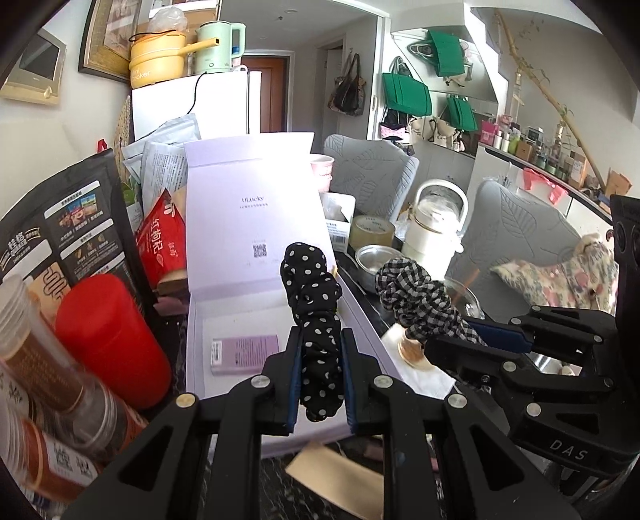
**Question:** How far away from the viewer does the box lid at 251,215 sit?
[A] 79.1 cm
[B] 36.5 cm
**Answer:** [B]

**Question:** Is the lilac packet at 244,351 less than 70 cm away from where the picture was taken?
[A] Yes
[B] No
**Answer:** [A]

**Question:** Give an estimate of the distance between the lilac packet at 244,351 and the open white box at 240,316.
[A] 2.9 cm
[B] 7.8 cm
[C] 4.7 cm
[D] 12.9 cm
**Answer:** [B]

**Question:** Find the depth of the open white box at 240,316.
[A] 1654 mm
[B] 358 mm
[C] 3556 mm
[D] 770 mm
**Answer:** [B]

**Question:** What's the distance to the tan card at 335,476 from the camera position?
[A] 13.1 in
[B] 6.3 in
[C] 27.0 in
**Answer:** [B]

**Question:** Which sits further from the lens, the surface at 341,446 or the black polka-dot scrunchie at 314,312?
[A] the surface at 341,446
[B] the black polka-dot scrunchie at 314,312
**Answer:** [A]

